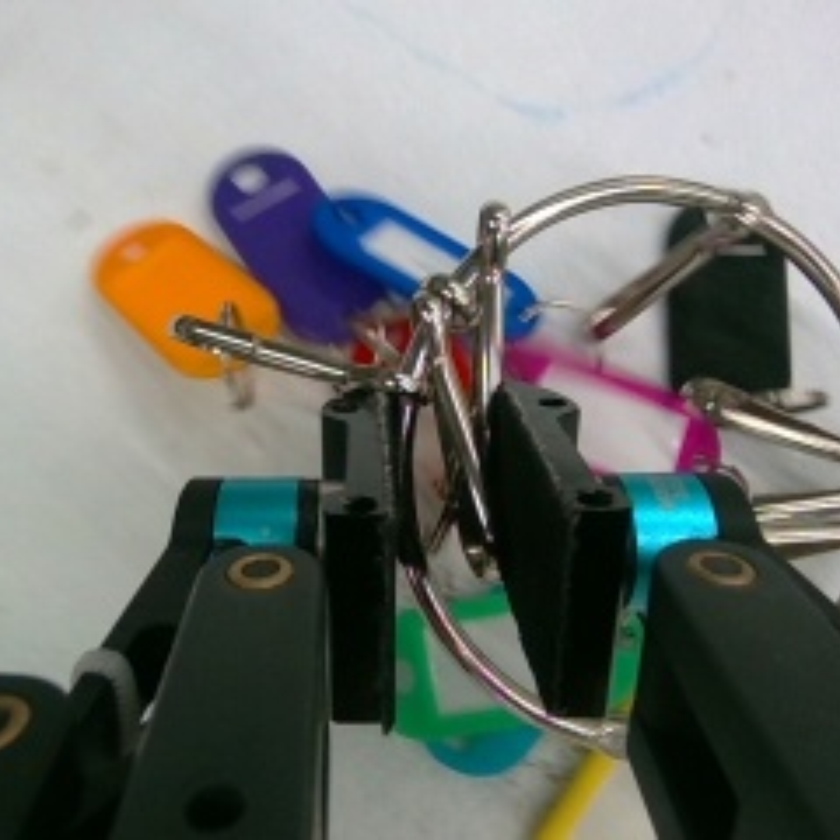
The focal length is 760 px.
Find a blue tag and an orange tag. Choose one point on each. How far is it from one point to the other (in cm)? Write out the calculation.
Blue tag: at (393, 246), depth ≈ 15.1 cm
Orange tag: at (166, 292), depth ≈ 14.8 cm
Difference across the image ≈ 4.5 cm
Depth difference = 15.1 - 14.8 = 0.3 cm
Distance = √(difference across the image² + depth difference²) = √(4.5² + 0.3²) = 4.5 cm
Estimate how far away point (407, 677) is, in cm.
10.9
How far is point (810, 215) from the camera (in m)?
0.152
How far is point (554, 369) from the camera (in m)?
0.141
